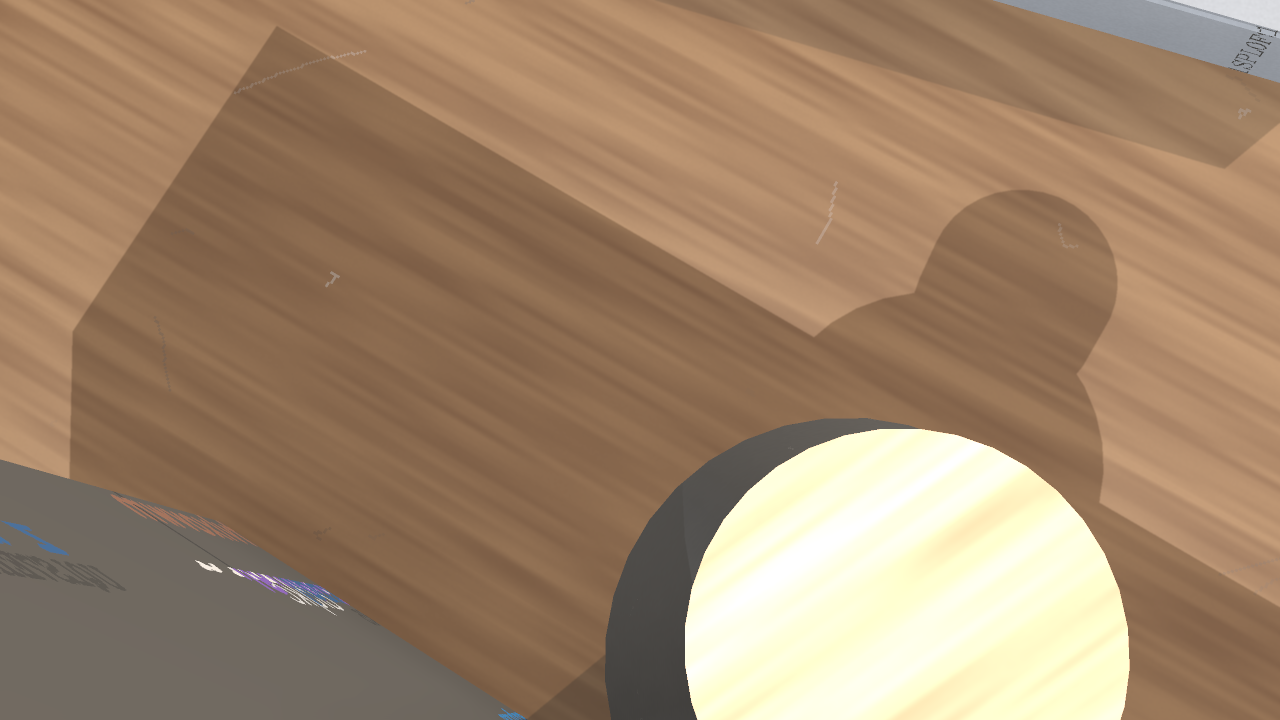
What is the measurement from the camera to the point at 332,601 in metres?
0.339

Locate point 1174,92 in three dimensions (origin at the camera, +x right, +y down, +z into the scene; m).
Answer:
(0.113, -0.056, 0.358)

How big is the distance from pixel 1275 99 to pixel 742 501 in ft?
0.907

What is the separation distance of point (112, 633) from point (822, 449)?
9.8 cm

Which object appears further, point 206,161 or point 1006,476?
point 206,161

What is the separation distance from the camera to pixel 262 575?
31.1cm

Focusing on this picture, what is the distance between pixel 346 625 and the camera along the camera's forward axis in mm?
314

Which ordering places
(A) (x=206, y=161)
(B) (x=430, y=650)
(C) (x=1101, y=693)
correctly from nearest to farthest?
(C) (x=1101, y=693), (B) (x=430, y=650), (A) (x=206, y=161)

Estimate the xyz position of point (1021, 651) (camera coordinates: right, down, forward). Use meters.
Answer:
(0.026, 0.020, 0.115)

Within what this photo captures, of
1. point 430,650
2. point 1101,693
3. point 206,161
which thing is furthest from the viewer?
point 206,161

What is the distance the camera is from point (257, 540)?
0.356 meters

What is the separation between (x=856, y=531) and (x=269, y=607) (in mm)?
178

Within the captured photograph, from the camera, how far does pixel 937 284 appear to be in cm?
35.4

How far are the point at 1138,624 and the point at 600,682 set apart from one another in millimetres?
108

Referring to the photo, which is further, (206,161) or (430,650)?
(206,161)

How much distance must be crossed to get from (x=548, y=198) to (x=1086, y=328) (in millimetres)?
116

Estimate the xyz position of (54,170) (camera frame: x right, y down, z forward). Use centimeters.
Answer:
(-12.9, -4.2, 37.5)

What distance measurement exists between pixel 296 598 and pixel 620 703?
0.122m

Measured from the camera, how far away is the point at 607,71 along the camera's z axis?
0.369m

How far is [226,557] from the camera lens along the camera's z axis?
1.002ft

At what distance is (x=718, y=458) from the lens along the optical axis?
0.211 metres

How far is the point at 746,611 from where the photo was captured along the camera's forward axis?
117 millimetres
